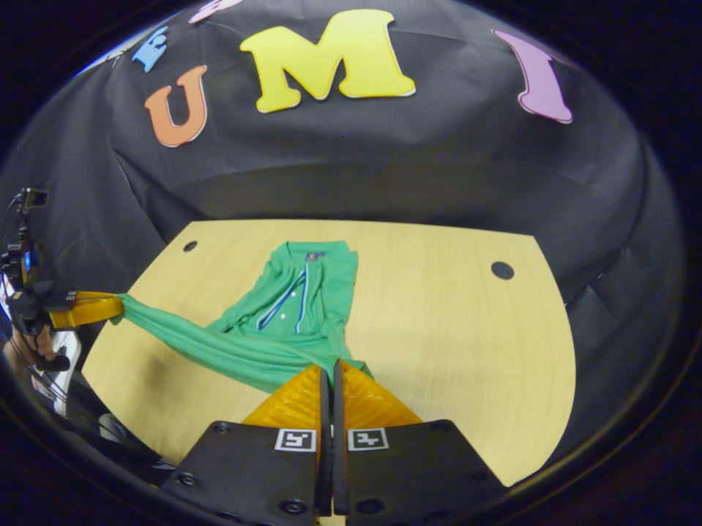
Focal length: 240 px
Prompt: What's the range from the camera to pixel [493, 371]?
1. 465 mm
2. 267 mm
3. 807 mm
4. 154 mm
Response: 2

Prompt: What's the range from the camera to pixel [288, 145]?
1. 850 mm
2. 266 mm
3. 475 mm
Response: 3

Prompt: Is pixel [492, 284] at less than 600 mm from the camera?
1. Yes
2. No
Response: 1

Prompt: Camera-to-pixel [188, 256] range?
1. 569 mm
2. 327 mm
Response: 1

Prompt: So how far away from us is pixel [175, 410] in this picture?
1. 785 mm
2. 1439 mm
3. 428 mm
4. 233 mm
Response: 4

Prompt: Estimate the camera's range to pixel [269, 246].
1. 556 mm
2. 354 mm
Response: 1

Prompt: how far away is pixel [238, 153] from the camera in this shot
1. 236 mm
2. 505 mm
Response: 2

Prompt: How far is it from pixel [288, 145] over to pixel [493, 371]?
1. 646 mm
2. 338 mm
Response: 1

